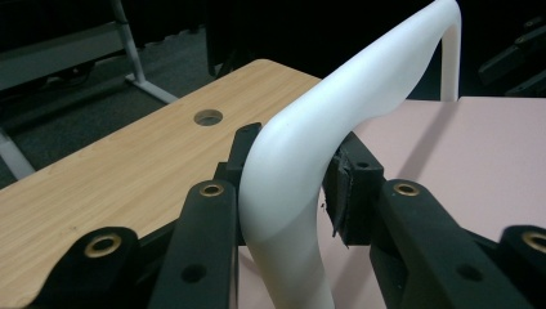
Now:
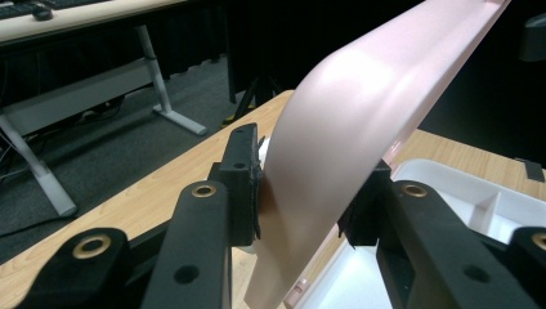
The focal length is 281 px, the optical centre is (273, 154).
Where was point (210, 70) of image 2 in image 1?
[188, 40]
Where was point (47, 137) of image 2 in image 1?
[6, 102]
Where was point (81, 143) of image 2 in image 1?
[46, 111]
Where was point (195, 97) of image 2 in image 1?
[171, 68]
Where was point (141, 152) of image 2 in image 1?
[111, 122]
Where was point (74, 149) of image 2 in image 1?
[37, 117]
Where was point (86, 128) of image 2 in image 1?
[52, 95]
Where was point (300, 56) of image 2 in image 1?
[279, 28]
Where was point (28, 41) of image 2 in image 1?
out of view
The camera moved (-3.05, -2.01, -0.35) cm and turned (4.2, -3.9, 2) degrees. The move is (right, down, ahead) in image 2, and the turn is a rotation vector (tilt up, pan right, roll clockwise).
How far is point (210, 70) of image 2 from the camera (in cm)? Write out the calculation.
In image 1: (188, 40)
Lens distortion: small
Without the rotation = (188, 40) rotated by (-4.2, 3.9, -2) degrees = (207, 68)
Shift in x = 207 - 210 = -3 px, too small to triangulate
Depth ≈ 247.3 cm
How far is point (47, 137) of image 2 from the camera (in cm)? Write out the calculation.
In image 1: (6, 102)
Lens distortion: small
Without the rotation = (6, 102) rotated by (-4.2, 3.9, -2) degrees = (41, 134)
Shift in x = 41 - 47 = -6 px, too small to triangulate
Depth ≈ 173.6 cm
